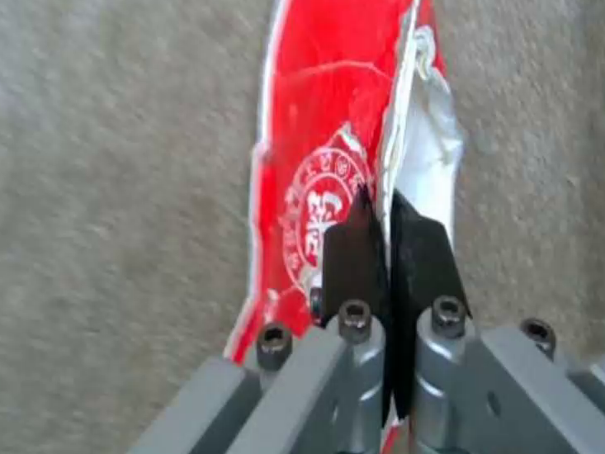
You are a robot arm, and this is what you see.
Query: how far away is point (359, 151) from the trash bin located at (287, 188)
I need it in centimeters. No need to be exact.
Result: I can't spot any trash bin.
Query: Point (78, 147) from point (89, 59), distance (centimeters)? No need to be exact.
Result: Straight line: 3 centimeters.
Query: Where in the image do you see the red-white wrapper, and how far from the camera (in centimeters)?
Result: (330, 165), 15 centimeters
